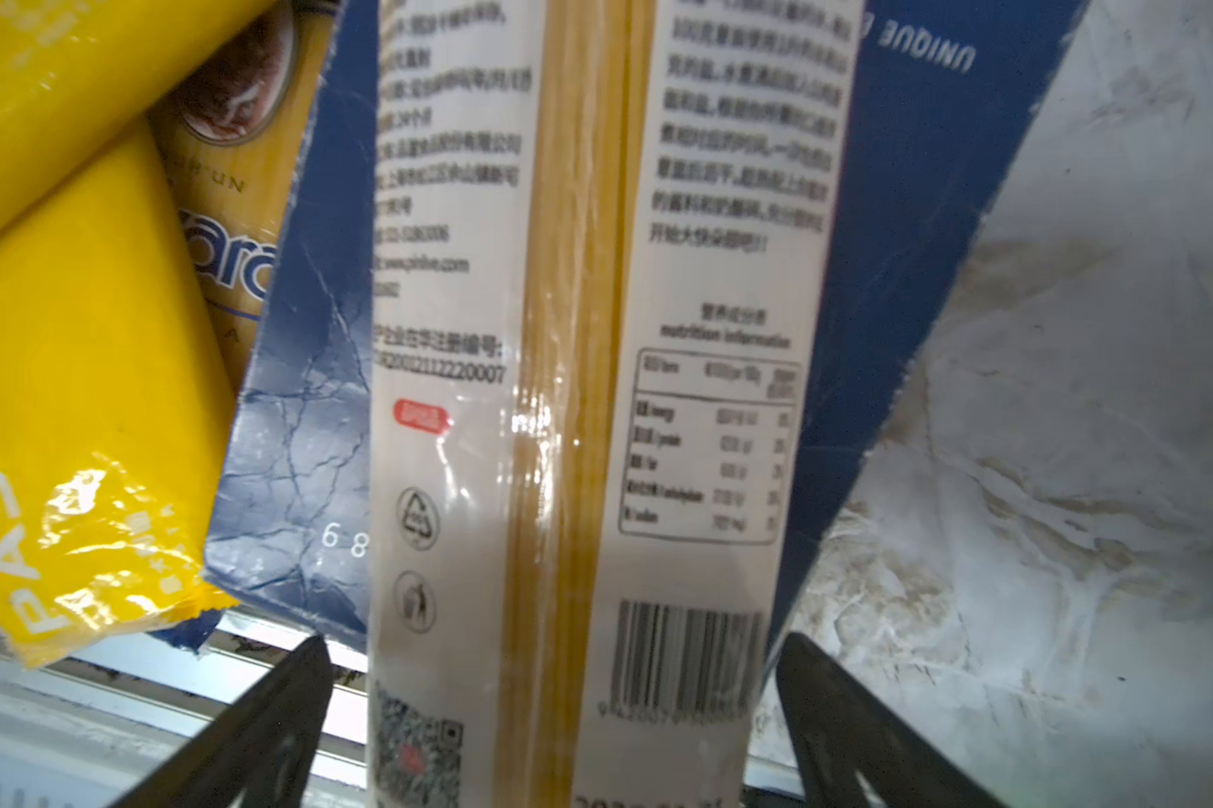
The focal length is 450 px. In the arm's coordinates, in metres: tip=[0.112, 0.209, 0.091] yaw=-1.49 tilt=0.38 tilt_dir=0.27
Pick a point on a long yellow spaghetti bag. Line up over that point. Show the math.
Long yellow spaghetti bag: pixel (78, 402)
Going straight down, the gripper lands at: (574, 520)
Offset right in the picture ≈ -0.133 m
Offset up in the picture ≈ 0.046 m
Picture right, in the arm's axes = (cos(yaw), sin(yaw)) = (cos(-1.49), sin(-1.49)) = (0.081, -0.997)
Picture up, in the arm's axes = (-sin(yaw), cos(yaw)) = (0.997, 0.081)
Move = offset right × picture right + offset up × picture up = -0.133 × (0.081, -0.997) + 0.046 × (0.997, 0.081) = (0.035, 0.136) m
Goal = tip + move = (0.112, 0.209) + (0.035, 0.136) = (0.147, 0.345) m
Distance to move = √(0.035² + 0.136²) = 0.140 m
Lined up already (within 0.02 m)? 0.140 ≥ 0.02, so no
